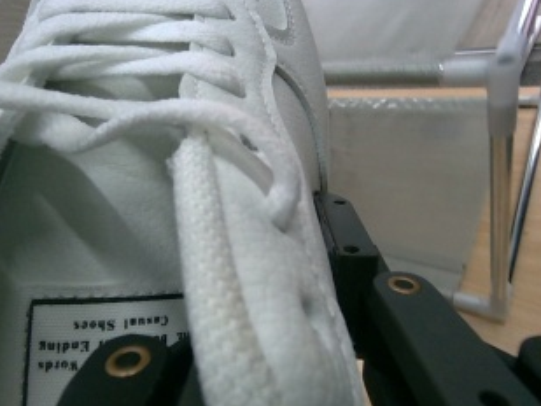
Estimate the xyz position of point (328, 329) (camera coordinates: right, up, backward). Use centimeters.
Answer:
(1.0, -2.1, -6.3)

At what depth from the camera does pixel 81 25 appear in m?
0.095

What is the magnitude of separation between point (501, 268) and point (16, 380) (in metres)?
0.250

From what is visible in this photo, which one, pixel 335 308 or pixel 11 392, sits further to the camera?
pixel 11 392

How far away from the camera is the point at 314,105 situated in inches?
5.03

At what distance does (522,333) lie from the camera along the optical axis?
260mm

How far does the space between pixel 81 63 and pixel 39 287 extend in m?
0.056

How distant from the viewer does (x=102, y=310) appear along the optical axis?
0.092 meters

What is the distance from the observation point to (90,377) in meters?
0.056

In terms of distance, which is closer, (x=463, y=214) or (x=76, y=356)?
(x=76, y=356)

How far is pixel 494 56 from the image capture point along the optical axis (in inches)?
6.05

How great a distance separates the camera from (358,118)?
1.631ft

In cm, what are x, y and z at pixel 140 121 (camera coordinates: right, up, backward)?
(-2.7, 1.7, -7.9)

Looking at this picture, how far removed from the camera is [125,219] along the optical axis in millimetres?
96

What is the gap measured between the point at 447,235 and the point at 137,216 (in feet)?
0.994

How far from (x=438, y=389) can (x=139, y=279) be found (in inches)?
2.81

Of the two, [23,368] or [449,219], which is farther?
[449,219]

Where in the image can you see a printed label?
(107, 335)
